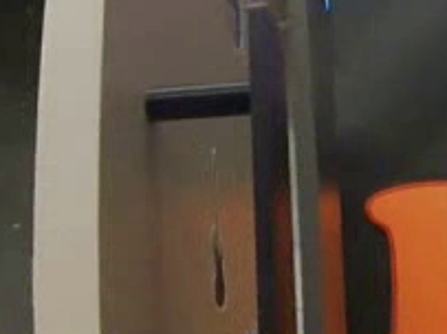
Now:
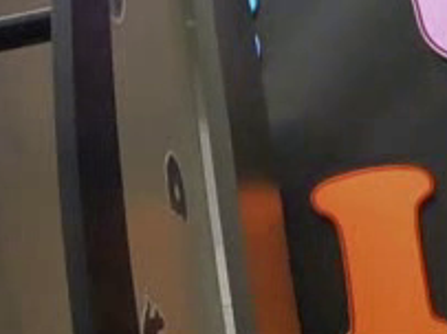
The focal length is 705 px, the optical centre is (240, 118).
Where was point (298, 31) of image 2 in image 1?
[368, 39]
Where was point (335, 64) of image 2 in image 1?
[402, 75]
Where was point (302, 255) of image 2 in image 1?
[354, 262]
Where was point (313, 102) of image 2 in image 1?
[378, 111]
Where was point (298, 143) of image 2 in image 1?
[360, 150]
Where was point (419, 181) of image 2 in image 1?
out of view
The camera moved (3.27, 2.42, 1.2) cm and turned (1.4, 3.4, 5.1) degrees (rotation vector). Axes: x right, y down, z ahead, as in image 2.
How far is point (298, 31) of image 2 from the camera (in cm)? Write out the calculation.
Match in image 1: (368, 39)
Lens distortion: too large to triangulate
Depth ≈ 104.3 cm
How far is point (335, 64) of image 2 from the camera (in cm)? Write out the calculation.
Match in image 1: (402, 75)
Lens distortion: too large to triangulate
Depth ≈ 101.8 cm
